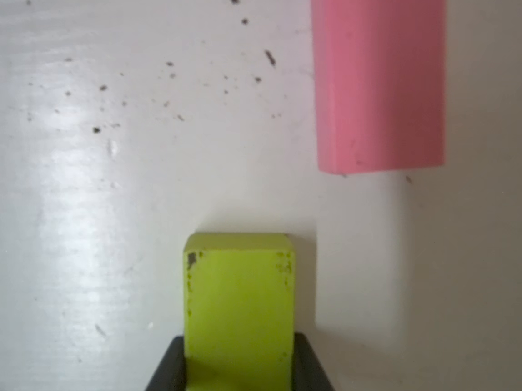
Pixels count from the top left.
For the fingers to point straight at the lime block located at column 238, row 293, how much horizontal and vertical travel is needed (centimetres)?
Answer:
0.2cm right / 2.9cm up
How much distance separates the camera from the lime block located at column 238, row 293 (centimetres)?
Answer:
7.9cm
